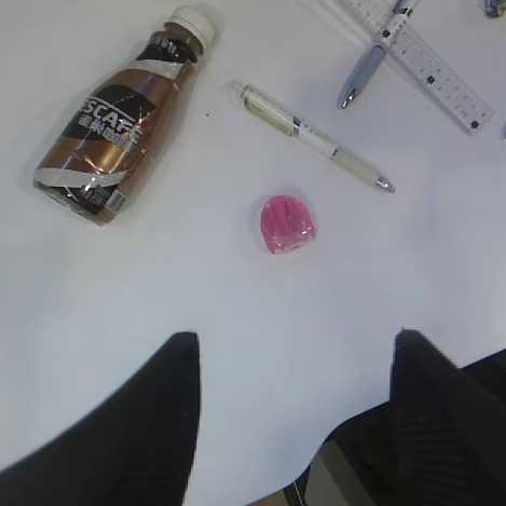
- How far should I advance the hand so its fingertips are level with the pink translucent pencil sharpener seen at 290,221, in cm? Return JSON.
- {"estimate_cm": 26.3}
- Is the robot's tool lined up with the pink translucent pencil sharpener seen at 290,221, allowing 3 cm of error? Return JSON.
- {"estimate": false}
